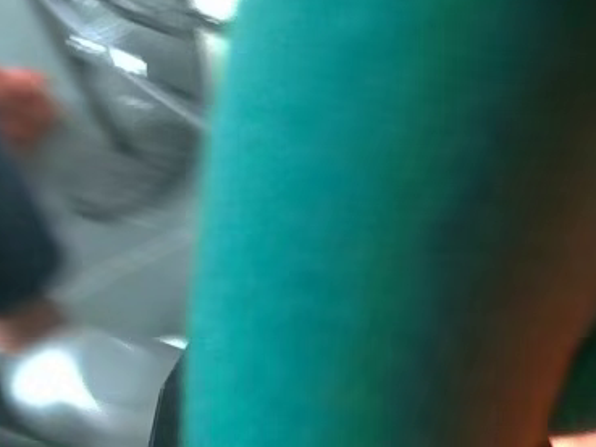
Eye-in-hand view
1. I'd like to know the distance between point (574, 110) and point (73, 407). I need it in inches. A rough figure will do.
16 inches
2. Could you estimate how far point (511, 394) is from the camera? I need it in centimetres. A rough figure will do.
7 centimetres
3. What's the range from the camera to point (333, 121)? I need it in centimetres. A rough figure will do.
6 centimetres
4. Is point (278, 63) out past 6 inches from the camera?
Nope
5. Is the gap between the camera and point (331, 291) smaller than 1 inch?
Nope
